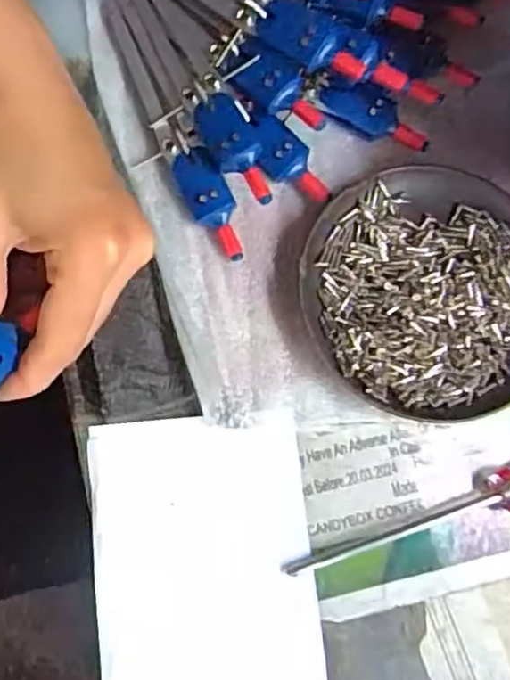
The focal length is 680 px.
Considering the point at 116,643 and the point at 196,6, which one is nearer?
the point at 116,643

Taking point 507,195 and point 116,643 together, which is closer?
point 116,643

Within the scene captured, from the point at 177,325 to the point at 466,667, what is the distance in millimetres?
190

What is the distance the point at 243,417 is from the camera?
0.315m

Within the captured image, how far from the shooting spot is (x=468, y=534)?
31.6 centimetres

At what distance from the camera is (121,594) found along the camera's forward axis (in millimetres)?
300

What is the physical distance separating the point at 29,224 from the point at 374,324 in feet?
0.536

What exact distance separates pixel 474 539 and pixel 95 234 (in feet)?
0.703

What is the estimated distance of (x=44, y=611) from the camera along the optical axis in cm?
87.1

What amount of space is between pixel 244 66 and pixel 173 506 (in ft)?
0.690

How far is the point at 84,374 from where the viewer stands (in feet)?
1.027

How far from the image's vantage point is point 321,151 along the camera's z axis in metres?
0.340

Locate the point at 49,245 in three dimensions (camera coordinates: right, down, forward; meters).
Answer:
(-0.072, -0.033, 0.229)

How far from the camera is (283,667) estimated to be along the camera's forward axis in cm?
30.2

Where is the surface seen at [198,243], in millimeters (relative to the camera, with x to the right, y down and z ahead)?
(-28, -48, 331)

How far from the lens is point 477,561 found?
31.6 centimetres

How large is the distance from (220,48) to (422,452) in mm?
216

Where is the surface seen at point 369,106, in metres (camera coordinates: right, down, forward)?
(0.056, -0.116, 0.337)

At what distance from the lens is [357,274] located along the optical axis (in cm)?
32.3

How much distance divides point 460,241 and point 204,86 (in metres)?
0.143
